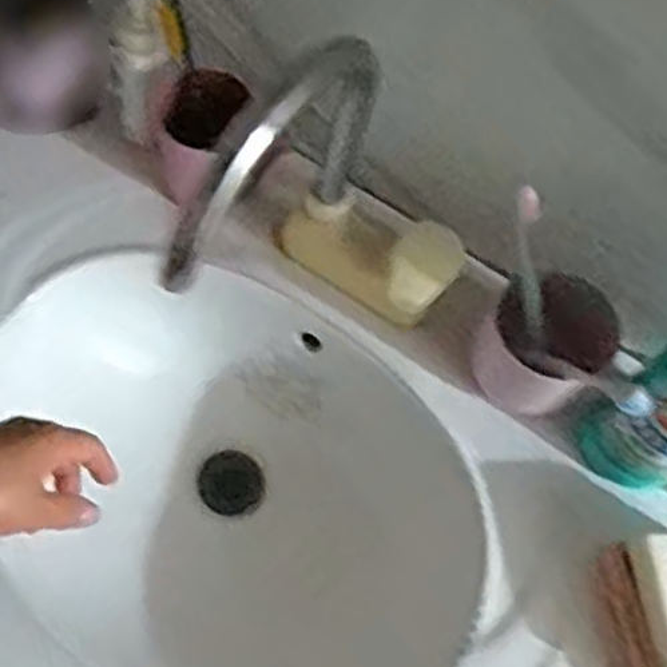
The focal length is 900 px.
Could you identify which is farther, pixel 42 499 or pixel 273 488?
pixel 273 488

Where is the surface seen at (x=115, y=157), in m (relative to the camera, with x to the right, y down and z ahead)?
(-0.196, -0.158, 0.771)

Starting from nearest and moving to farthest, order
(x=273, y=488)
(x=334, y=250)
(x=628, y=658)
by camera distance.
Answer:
(x=628, y=658)
(x=334, y=250)
(x=273, y=488)

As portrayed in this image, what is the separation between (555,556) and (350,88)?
0.362 m

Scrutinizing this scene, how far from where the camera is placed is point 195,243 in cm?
48.1

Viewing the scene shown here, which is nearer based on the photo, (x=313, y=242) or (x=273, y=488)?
(x=313, y=242)

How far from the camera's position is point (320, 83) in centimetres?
47.4

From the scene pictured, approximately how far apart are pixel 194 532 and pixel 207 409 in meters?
0.121

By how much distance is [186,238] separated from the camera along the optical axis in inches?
19.04

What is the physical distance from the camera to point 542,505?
70.0cm

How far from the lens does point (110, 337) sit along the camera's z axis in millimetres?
777

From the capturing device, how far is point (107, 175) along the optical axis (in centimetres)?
76.4

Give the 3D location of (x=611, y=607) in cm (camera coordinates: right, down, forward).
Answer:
(18.3, 18.5, 68.0)

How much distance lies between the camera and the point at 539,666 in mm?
660

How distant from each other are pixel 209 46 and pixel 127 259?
0.622 feet

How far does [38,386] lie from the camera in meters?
0.758

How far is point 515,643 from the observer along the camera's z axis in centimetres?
66.6

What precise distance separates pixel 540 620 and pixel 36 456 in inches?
14.71

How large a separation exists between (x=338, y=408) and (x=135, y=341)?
0.626ft

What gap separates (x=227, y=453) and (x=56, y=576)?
7.37 inches

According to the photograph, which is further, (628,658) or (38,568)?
(38,568)

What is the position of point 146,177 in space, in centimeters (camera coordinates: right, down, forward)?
(-16.7, -13.8, 76.7)

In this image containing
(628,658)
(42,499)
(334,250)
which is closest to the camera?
(42,499)
